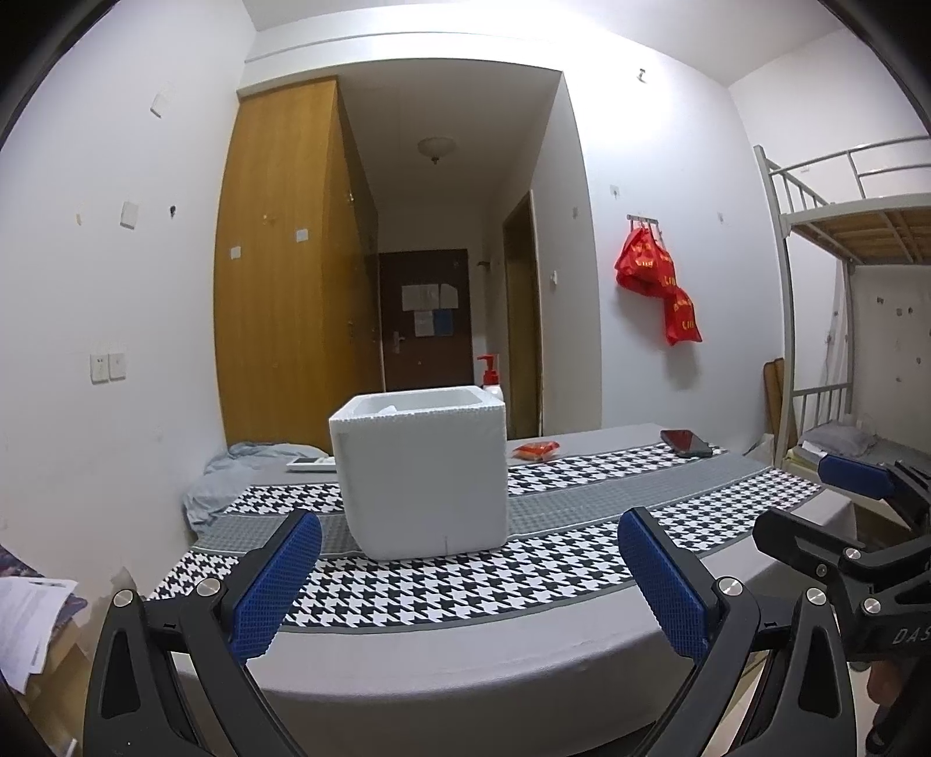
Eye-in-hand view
If the left half of the photo were blacked out, could you still see the dark phone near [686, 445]? Answer: yes
Which direction should a lid resting on the ceiling lamp be shifted in the image to cover the dark phone instead, left or right? Answer: right
Would the ceiling lamp take up less of the picture if it were relocated to the small red packet near [538, 450]'s position? Answer: no
